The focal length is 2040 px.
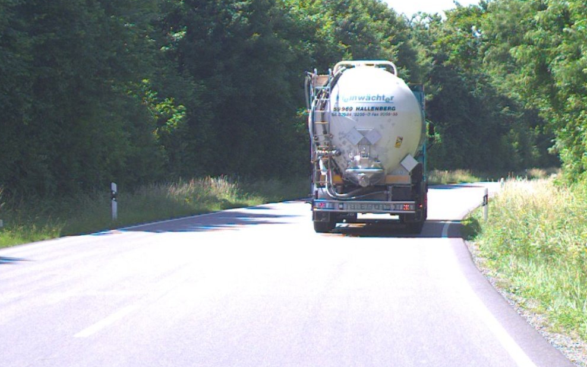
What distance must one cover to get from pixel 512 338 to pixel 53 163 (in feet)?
137

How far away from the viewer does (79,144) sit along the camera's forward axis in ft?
210

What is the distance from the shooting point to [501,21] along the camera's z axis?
74144 mm

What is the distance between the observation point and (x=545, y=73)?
75.8 m

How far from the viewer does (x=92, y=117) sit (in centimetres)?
6308

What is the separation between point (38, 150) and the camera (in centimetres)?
5800

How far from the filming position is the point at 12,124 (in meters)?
54.3

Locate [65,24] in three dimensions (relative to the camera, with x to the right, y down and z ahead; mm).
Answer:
(-6109, -4237, 55025)

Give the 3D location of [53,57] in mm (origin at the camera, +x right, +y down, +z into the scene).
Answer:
(-6426, -3351, 54858)

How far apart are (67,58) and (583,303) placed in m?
36.1

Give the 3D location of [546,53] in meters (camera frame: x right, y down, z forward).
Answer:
(8.60, -4.38, 68.85)

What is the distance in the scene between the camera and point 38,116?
165 feet

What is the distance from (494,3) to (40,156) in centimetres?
2631

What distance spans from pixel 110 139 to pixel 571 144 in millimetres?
15639

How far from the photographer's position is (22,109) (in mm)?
50031

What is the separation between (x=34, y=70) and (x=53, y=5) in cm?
534

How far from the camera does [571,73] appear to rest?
2861 inches
